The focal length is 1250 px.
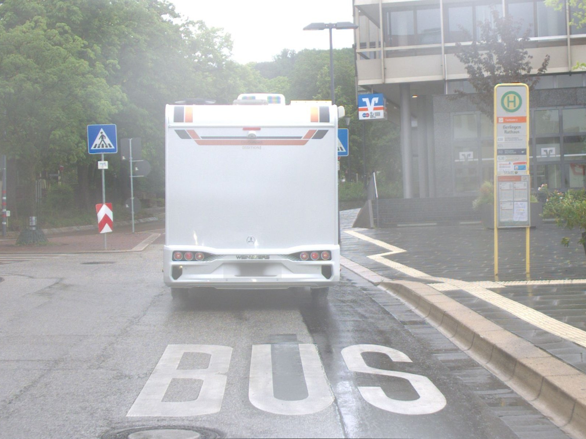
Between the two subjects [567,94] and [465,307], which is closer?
[465,307]

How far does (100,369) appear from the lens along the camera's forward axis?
11.0 m

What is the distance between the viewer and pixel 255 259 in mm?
15651

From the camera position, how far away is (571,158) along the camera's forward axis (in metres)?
46.0

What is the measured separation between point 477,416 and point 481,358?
2945 millimetres

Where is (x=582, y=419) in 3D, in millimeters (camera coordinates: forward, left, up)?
(8113, -1876, -1288)

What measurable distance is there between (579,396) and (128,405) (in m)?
3.16

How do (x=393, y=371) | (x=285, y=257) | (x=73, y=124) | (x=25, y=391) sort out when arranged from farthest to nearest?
(x=73, y=124)
(x=285, y=257)
(x=393, y=371)
(x=25, y=391)

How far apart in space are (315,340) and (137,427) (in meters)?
4.73

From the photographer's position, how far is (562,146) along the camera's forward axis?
46.1 m

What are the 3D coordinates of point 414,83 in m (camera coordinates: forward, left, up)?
(52.79, -5.13, 5.68)

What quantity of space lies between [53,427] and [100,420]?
1.16ft

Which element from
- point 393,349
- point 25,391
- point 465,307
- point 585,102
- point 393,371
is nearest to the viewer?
point 25,391

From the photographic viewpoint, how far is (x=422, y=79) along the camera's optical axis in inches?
2020

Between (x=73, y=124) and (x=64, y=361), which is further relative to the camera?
(x=73, y=124)

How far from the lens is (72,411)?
882 cm

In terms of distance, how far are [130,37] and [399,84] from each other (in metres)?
11.7

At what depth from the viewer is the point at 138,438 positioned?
7926 mm

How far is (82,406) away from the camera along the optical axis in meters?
9.09

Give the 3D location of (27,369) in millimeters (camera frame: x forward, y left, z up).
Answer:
(11090, 2344, -1314)

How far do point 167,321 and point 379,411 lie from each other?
6479mm

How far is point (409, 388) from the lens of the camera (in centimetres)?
989

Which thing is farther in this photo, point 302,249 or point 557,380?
point 302,249
